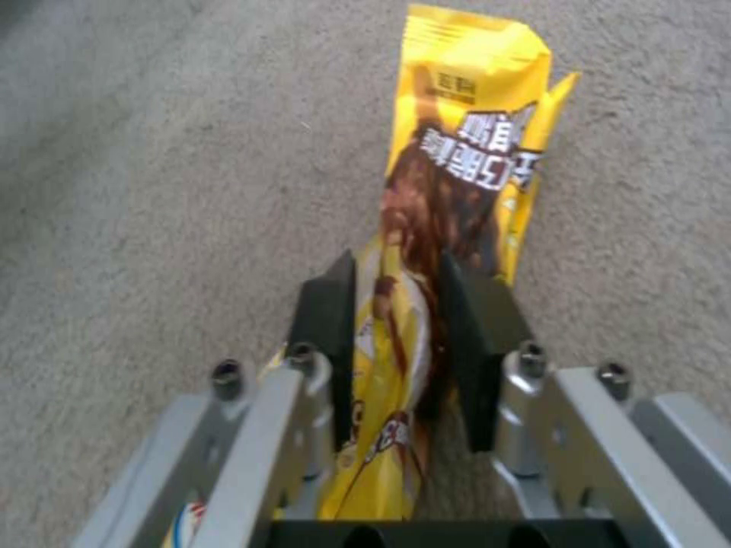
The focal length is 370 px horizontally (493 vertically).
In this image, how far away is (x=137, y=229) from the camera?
0.598 ft

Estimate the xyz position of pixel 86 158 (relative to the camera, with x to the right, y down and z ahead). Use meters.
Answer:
(-0.162, -0.051, 0.213)

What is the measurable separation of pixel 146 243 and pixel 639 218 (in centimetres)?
21.0

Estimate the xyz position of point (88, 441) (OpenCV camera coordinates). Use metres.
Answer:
(-0.106, 0.047, 0.141)

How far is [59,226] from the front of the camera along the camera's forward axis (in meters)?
0.194

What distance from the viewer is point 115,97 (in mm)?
233

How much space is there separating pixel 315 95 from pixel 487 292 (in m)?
0.136

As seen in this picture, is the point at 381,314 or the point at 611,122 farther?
the point at 611,122

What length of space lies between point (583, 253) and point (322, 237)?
10.1 centimetres

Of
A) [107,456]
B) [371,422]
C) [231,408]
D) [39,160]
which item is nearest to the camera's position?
[231,408]

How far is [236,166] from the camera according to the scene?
18.6 cm

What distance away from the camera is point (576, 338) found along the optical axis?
0.413 feet

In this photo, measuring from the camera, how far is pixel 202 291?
159mm

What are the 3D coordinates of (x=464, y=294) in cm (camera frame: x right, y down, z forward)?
(2.5, 0.4, 9.7)

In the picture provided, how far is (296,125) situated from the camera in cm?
18.9

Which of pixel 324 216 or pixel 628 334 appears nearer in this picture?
pixel 628 334

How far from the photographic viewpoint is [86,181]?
0.673ft

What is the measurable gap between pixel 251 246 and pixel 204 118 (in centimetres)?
8.1

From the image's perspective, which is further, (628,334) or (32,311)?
(32,311)

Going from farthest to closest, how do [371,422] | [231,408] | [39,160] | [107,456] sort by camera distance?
1. [39,160]
2. [107,456]
3. [371,422]
4. [231,408]

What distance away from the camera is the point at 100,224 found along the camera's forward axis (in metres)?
0.189

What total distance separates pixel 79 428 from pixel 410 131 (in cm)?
15.2

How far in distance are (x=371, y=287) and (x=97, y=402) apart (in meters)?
0.118
